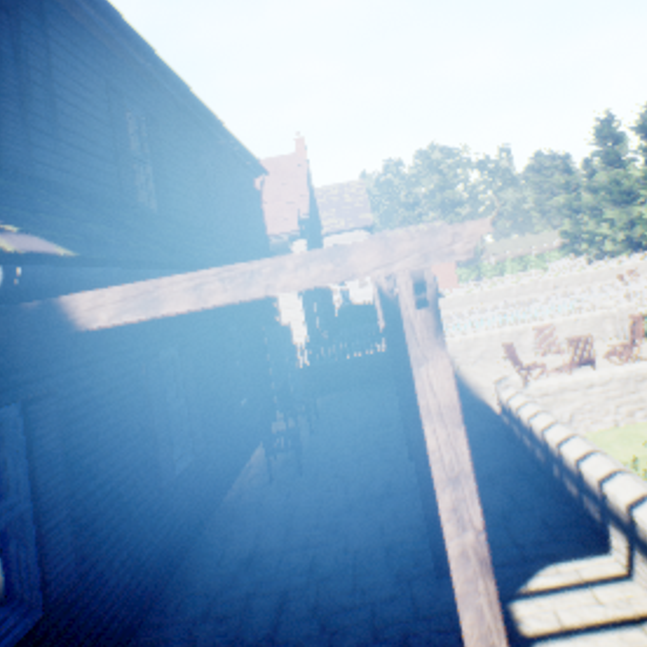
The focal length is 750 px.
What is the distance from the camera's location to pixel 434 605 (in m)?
7.63

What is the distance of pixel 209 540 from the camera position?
11.0 metres

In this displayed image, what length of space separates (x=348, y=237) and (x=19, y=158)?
5303 cm

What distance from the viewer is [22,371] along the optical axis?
645 cm

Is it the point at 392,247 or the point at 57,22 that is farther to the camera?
the point at 57,22

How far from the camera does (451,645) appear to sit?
685 cm

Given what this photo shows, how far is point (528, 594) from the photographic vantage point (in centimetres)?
746

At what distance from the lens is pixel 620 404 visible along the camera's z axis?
42.2ft

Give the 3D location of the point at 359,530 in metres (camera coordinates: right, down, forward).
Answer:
(0.46, 2.42, 10.11)

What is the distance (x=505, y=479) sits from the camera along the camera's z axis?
11.0m

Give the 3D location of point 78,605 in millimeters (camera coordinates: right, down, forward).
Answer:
(-2071, 2278, 7121)

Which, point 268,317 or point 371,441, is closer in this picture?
point 371,441

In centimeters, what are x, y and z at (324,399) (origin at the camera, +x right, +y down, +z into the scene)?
(5, 185, 2147)

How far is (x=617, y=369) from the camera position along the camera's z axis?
12854 mm

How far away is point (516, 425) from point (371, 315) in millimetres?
43086

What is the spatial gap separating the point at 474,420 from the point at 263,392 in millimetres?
5570

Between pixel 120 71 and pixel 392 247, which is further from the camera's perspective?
pixel 120 71

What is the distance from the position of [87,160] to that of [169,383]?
3.95 meters

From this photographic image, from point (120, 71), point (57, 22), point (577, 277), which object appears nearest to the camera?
point (57, 22)

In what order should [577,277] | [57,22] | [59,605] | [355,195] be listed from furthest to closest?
1. [355,195]
2. [577,277]
3. [57,22]
4. [59,605]

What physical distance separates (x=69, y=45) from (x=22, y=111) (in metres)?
1.94

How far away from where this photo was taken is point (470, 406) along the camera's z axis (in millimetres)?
16567

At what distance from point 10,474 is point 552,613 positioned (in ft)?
15.2
